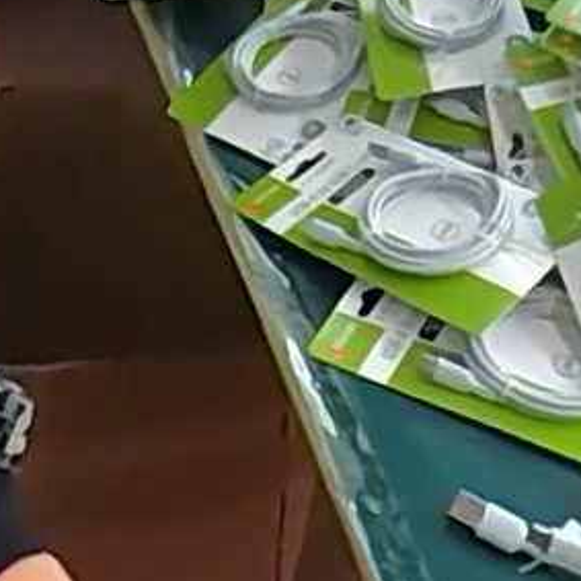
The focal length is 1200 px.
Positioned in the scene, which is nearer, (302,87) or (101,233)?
(302,87)

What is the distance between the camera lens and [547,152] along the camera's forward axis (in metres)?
0.644

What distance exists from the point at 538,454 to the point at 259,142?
0.882 feet

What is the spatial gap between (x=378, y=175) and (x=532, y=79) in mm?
105

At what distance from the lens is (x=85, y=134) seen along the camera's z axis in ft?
6.037

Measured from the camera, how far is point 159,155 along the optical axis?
1758mm

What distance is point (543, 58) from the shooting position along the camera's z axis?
654mm

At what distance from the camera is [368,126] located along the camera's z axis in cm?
69.7

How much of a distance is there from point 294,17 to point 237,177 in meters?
0.130

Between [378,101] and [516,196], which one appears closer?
[516,196]

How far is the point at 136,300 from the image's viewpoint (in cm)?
187.3

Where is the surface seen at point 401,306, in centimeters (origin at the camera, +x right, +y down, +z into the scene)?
(5.5, 0.8, 60.3)

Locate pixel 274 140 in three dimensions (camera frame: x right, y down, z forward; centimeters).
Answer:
(-1.0, -8.9, 71.2)

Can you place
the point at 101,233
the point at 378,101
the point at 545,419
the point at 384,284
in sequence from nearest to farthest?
the point at 545,419 → the point at 384,284 → the point at 378,101 → the point at 101,233

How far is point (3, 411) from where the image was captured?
364mm

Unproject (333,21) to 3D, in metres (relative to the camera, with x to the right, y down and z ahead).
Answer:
(0.027, -0.172, 0.758)

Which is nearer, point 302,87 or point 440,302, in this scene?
point 440,302

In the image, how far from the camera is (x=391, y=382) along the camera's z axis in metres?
0.579

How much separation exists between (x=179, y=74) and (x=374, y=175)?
0.171 metres

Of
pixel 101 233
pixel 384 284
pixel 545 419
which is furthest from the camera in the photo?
pixel 101 233

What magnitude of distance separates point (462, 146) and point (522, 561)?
26.8cm

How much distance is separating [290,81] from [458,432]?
284 millimetres

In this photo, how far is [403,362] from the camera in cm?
58.1
